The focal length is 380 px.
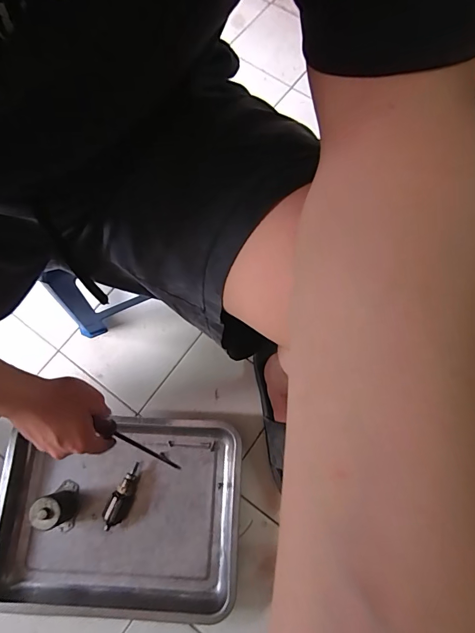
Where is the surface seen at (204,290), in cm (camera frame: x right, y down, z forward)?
(-3.0, -2.3, 33.8)

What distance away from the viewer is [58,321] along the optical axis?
2.429 feet

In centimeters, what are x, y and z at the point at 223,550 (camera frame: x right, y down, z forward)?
(-2.3, 38.2, 62.3)

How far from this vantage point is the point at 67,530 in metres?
0.637

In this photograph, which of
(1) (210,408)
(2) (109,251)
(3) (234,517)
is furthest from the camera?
(1) (210,408)

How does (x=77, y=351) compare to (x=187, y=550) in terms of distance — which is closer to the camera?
(x=187, y=550)

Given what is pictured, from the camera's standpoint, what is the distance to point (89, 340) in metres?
0.734

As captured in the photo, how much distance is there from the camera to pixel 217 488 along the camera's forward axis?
2.161ft

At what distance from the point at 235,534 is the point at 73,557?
269mm

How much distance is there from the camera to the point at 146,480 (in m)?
0.669

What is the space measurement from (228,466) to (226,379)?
5.91 inches

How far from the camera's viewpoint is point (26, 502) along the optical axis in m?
0.645

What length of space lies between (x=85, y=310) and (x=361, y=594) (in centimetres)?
62.2

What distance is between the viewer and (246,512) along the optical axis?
0.666m

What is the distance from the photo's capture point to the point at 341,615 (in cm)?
9.8

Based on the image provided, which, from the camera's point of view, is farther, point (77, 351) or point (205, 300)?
point (77, 351)

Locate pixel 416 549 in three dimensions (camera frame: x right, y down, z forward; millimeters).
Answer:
(47, 61, 100)

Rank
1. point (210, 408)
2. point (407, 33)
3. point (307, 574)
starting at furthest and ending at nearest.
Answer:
point (210, 408) > point (407, 33) > point (307, 574)

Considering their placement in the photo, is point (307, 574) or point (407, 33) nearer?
point (307, 574)

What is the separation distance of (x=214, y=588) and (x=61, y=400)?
0.426m

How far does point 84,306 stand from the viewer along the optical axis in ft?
2.082

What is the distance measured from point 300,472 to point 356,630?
0.042 m
